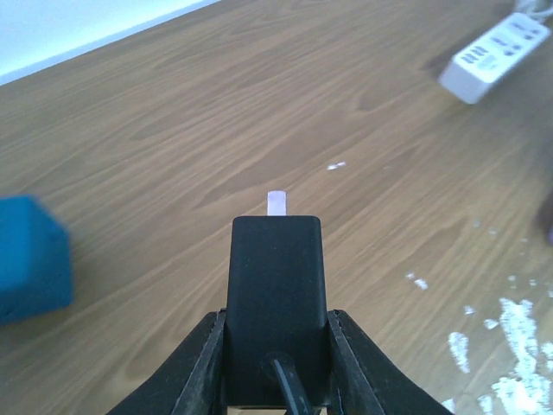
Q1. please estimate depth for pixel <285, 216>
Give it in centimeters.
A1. Roughly 9.8cm

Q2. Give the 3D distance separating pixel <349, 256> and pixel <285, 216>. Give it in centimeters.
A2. Roughly 18.6cm

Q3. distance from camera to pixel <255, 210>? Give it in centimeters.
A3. Roughly 28.1cm

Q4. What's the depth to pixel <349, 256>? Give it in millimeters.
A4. Roughly 271mm

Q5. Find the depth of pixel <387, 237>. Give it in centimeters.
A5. Roughly 28.3cm

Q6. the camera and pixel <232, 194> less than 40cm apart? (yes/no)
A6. Yes

